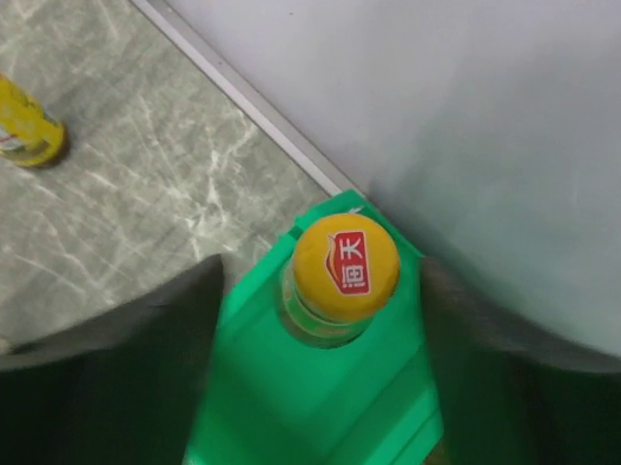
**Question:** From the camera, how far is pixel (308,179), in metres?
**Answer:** Pixel (308,179) lies at roughly 0.348 m from the camera.

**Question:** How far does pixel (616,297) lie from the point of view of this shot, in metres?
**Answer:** Relative to the camera, pixel (616,297) sits at a depth of 0.219 m.

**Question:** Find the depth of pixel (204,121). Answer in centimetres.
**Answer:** Looking through the camera, pixel (204,121) is about 35.6 cm away.

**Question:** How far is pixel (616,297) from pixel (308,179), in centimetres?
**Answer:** From pixel (616,297) to pixel (308,179) it is 21.2 cm.

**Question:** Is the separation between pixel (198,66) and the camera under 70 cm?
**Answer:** yes

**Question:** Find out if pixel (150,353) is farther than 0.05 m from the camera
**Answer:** yes

